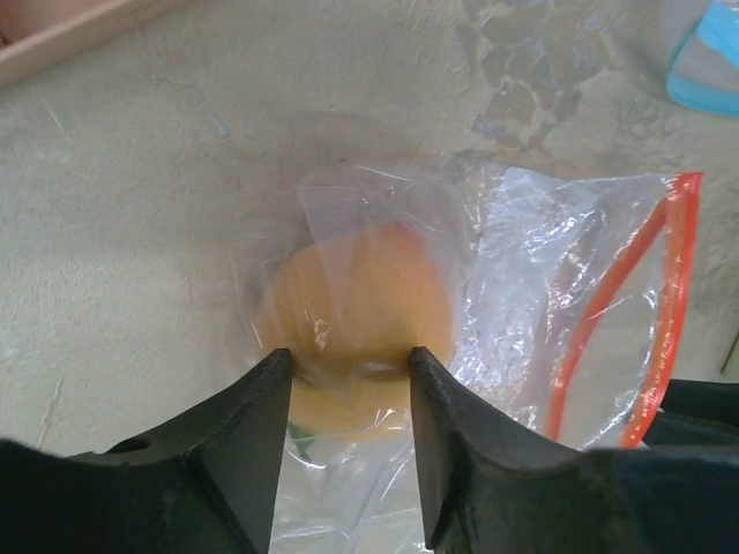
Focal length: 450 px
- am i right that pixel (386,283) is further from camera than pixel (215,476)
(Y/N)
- Y
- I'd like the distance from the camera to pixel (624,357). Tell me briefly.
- I'd estimate 340mm.
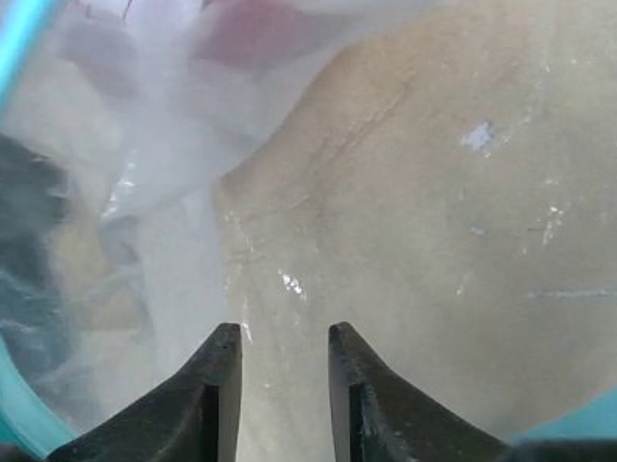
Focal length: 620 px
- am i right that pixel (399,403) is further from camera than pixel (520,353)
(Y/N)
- N
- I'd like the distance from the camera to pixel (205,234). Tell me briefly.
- I'd estimate 225mm.
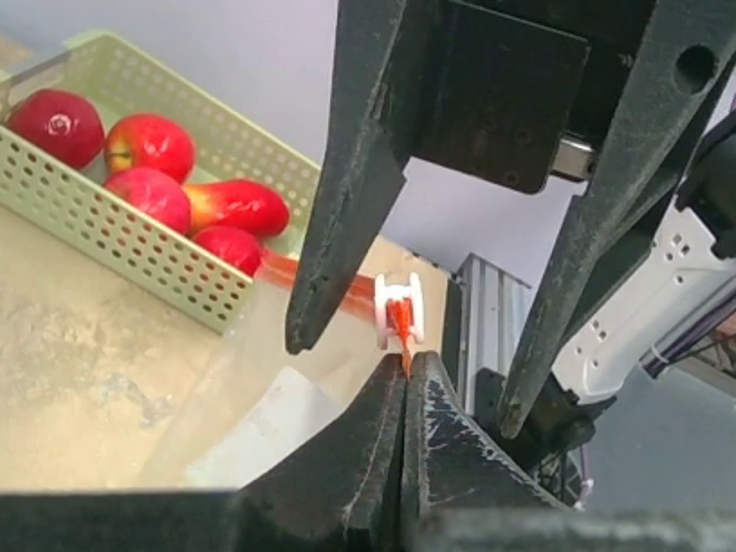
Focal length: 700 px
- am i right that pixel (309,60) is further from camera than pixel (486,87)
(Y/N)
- Y
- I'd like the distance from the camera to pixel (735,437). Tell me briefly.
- I'd estimate 963mm.
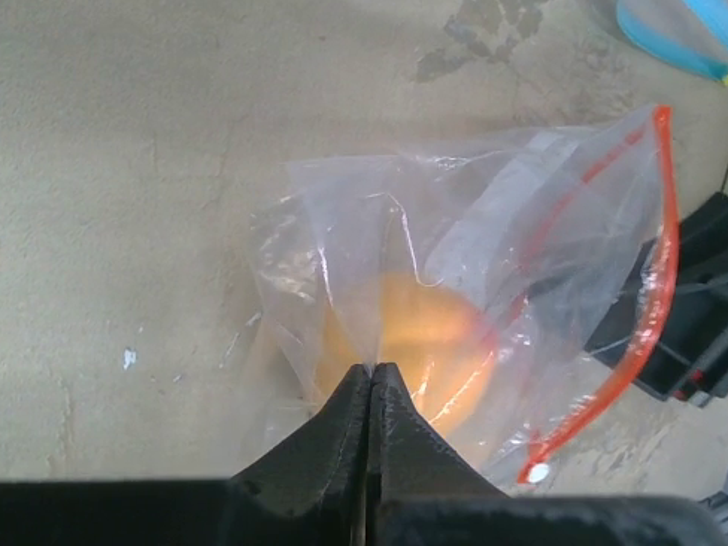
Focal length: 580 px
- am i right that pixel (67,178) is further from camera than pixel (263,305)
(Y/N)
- N
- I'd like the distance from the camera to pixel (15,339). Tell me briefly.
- I'd estimate 218mm.
